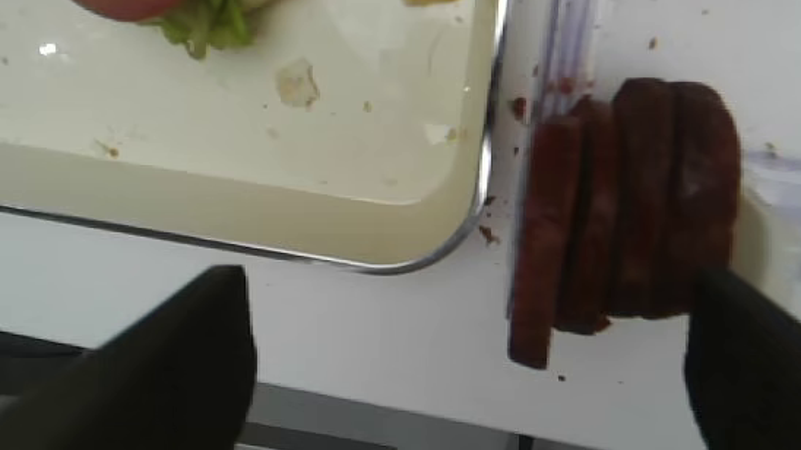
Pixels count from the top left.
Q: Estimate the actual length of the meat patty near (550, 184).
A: 54 millimetres
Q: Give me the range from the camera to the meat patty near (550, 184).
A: 144 millimetres
